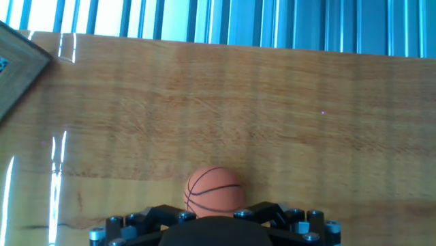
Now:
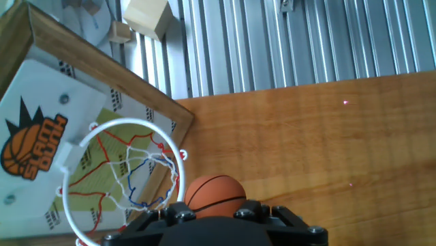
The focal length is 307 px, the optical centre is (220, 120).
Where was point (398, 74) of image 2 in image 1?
[390, 55]
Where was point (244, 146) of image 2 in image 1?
[123, 123]
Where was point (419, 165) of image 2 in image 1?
[399, 206]
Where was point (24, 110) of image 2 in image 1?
out of view
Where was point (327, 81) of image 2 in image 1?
[276, 47]
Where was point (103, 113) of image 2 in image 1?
out of view
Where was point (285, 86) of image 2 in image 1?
[209, 42]
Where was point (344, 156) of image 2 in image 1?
[278, 168]
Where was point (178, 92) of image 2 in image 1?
[41, 22]
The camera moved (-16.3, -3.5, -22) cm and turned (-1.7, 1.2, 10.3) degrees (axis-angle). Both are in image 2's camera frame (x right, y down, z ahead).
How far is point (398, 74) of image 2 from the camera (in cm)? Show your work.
In image 1: (390, 55)
Lens distortion: small
With the camera's turn undone = (390, 55) rotated by (1.7, -1.2, -10.3) degrees = (368, 17)
Shift in y = 17 − 74 = -57 px
Pixels from centre = 17 − 120 = -103 px
Depth = (focal length × move down − pixels from centre × move ahead) / shift = (307 × (-3.5) − (-103) × (-22)) / (-57) = (-1074.5 − 2266) / (-57) = -3340.5 / (-57) = 58.6 cm
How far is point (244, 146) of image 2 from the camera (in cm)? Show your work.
In image 1: (123, 123)
Lens distortion: small
With the camera's turn undone = (123, 123) rotated by (1.7, -1.2, -10.3) degrees = (117, 132)
Shift in x = 117 − 244 = -127 px
Pixels from centre = 117 − 220 = -103 px
Depth = (focal length × move right − pixels from centre × move ahead) / shift = (307 × (-16.3) − (-103) × (-22)) / (-127) = (-5004.1 − 2266) / (-127) = -7270.1 / (-127) = 57.2 cm
